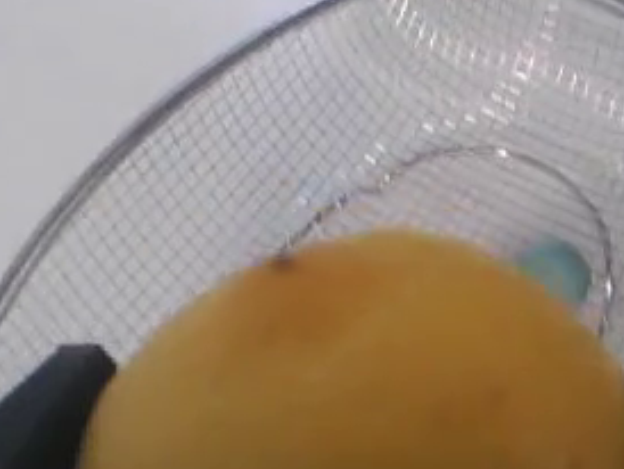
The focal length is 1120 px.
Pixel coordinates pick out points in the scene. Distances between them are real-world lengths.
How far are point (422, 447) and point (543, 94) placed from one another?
0.355 m

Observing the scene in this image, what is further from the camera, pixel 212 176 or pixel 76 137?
pixel 76 137

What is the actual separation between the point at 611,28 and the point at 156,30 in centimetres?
22.1

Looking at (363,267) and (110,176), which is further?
(110,176)

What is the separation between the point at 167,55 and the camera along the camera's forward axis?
0.515 meters

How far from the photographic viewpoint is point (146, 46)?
52.1 centimetres

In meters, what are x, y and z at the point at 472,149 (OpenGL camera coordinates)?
(0.065, 0.034, -0.447)

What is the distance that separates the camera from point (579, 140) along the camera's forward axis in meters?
0.427

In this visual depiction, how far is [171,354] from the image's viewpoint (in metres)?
0.104

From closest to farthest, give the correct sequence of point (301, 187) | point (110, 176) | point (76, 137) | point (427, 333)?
point (427, 333) → point (110, 176) → point (301, 187) → point (76, 137)

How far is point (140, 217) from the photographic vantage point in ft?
1.338

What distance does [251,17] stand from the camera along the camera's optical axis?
1.712 ft

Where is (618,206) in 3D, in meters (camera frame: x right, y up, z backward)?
(0.115, 0.011, -0.419)

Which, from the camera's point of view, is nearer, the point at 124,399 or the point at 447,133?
the point at 124,399

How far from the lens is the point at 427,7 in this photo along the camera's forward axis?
17.09 inches

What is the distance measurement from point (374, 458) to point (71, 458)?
0.093 feet

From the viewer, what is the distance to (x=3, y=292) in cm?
36.8

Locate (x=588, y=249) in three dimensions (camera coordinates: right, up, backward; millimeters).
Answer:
(103, -6, -414)

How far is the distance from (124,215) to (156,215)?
0.044 ft

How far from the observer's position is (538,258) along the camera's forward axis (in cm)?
40.8

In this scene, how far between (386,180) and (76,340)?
13.5 cm

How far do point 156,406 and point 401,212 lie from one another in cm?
34.1

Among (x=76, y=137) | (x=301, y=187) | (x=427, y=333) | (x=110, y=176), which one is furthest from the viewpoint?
(x=76, y=137)
